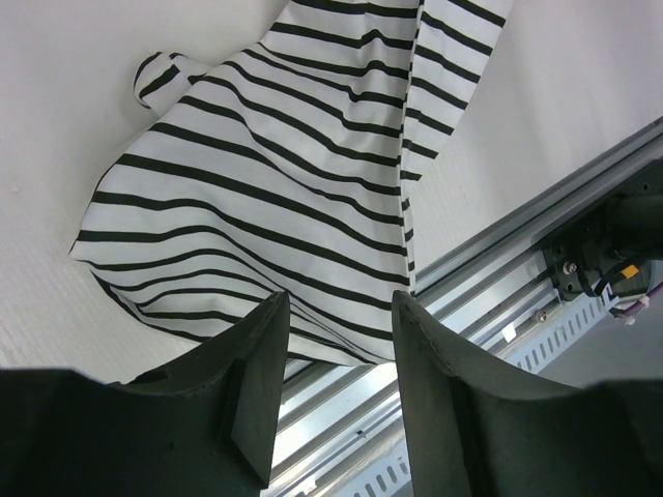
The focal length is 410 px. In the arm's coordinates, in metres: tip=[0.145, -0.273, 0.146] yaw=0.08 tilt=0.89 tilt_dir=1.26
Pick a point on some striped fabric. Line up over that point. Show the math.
Striped fabric: at (282, 159)
Going straight down, the gripper lands at: (265, 270)
Error right in the picture ≈ 0.008 m
Error up in the picture ≈ 0.067 m
Picture right, in the arm's axes = (cos(yaw), sin(yaw)) = (cos(0.08), sin(0.08)) = (0.997, 0.080)
Picture up, in the arm's axes = (-sin(yaw), cos(yaw)) = (-0.080, 0.997)
Move = error right × picture right + error up × picture up = 0.008 × (0.997, 0.080) + 0.067 × (-0.080, 0.997) = (0.003, 0.067) m
New position = tip + move = (0.145, -0.273) + (0.003, 0.067) = (0.148, -0.206) m
Length of the move = √(0.003² + 0.067²) = 0.067 m
Lined up already (within 0.02 m)? 0.067 ≥ 0.02, so no
